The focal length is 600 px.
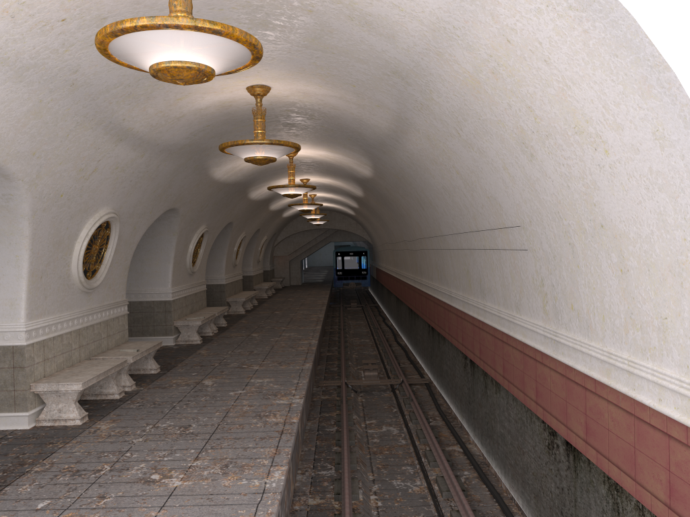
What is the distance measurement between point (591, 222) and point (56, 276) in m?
6.42

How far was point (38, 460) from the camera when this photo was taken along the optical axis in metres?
5.83

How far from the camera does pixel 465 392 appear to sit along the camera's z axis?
32.3 ft

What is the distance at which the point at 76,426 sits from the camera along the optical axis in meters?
6.97

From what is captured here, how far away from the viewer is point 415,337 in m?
16.5

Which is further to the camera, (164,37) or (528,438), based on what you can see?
(528,438)

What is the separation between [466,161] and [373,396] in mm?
7518

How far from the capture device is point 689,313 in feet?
10.5

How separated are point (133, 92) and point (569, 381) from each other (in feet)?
16.9

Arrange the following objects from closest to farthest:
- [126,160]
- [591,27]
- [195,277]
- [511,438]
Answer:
1. [591,27]
2. [511,438]
3. [126,160]
4. [195,277]

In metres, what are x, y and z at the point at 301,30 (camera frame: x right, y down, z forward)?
(-0.39, -2.03, 5.32)

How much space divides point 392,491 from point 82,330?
4.81 metres

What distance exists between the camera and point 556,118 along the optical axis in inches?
151

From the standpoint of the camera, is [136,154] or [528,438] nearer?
[528,438]

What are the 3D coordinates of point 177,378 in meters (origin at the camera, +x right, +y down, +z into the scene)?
(-2.66, 1.91, 9.47)

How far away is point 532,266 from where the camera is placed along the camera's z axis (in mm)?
5720

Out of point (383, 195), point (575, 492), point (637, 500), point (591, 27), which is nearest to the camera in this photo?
point (591, 27)

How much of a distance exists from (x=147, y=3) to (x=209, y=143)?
16.4 ft

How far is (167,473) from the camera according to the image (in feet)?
17.7

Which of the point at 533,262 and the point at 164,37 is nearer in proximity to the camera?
the point at 164,37

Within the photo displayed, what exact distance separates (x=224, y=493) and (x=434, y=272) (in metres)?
7.83

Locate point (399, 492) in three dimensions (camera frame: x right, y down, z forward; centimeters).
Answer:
(70, 300, 765)

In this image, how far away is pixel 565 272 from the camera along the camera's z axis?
16.1ft
